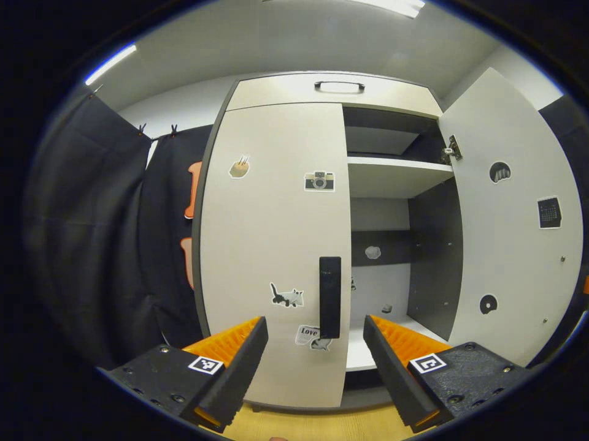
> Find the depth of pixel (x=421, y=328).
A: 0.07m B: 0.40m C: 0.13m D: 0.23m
B
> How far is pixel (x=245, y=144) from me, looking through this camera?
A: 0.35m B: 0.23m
A
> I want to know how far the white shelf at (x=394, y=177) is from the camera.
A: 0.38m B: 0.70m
A
